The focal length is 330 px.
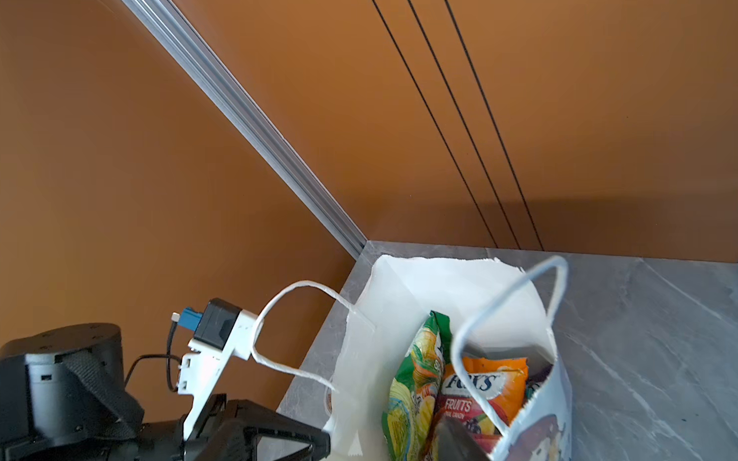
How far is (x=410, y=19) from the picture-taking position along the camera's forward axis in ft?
1.239

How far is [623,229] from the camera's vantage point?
46.4 centimetres

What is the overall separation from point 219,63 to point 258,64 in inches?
3.63

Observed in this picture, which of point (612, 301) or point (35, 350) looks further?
point (612, 301)

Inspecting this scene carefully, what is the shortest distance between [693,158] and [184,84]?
68.9 centimetres

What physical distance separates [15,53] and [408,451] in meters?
0.674

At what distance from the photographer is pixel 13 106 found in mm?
410

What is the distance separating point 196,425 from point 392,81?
0.414 m

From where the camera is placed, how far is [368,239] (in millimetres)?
831

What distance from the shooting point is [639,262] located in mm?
481

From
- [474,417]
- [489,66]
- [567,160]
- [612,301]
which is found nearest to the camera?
[474,417]

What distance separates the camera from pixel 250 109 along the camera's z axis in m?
0.619

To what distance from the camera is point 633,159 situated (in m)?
0.389

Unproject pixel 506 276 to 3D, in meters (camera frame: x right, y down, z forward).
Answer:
(0.110, 0.035, 0.282)

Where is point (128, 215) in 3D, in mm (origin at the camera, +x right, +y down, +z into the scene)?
(-386, -22, 504)

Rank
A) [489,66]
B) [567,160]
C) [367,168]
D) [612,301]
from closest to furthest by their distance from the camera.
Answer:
1. [489,66]
2. [567,160]
3. [612,301]
4. [367,168]

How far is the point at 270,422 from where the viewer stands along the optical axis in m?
0.255

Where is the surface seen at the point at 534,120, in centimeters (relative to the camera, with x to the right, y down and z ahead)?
(18.6, -11.6, 40.4)

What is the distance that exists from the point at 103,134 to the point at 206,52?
208mm

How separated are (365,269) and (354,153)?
282mm

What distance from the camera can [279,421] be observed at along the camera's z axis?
261 millimetres

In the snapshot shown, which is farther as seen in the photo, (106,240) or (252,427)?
(106,240)

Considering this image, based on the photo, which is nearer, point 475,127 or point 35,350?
point 35,350
